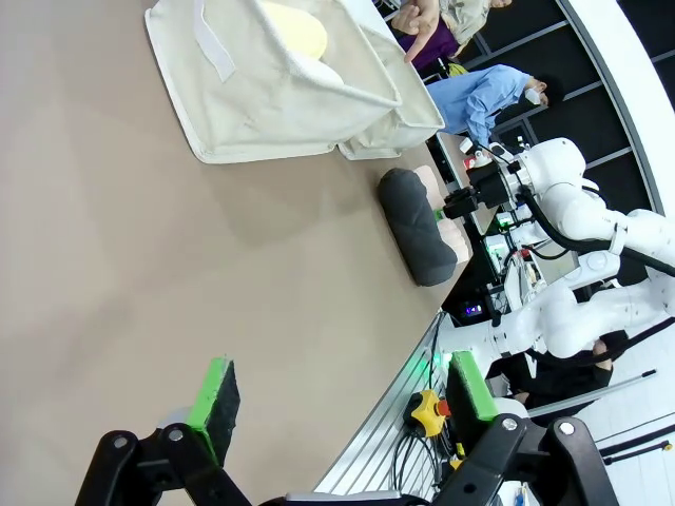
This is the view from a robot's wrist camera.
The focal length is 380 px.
Q1. So how far away from us is the surface at [628, 22] in this picture?
A1. Its depth is about 265.8 cm.

Q2. how far apart the surface at [628, 22] and the surface at [515, 121]
A2. That's roughly 193.3 cm.

Q3. Tell me how much more distant the surface at [514, 264] is than the surface at [454, 238].
A3. Depth difference is 149.6 cm.

Q4. How far do you reckon the surface at [21, 367] is from the surface at [302, 174]?
A4. The distance is about 39.7 cm.

